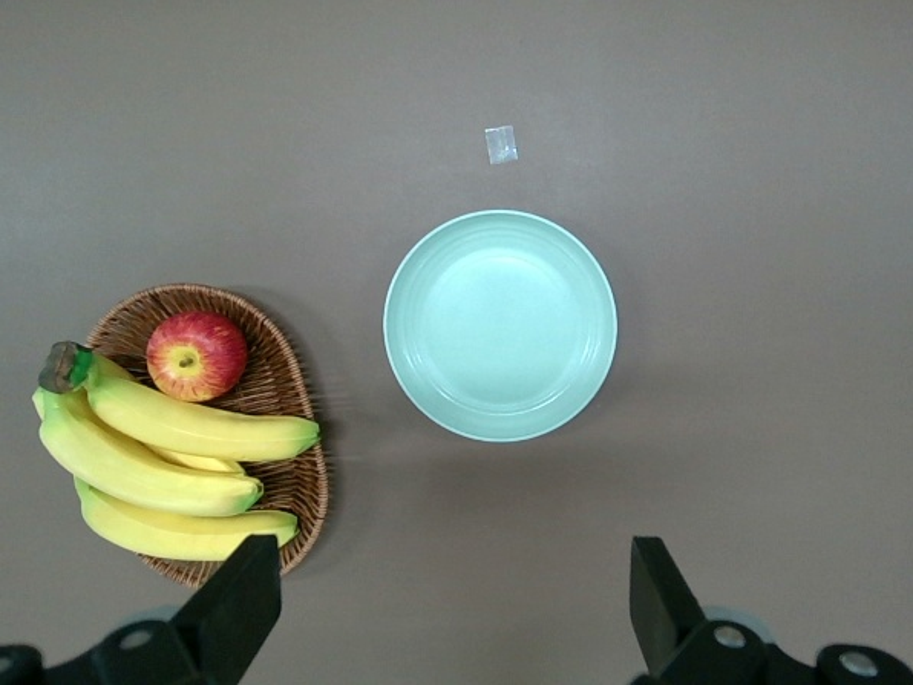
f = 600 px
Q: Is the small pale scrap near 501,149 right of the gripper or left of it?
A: right
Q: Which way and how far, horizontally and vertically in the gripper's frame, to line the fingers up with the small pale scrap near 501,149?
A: 0.015 meters right / 0.180 meters up
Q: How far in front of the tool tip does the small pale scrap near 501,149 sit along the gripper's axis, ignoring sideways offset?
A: ~0.358 meters
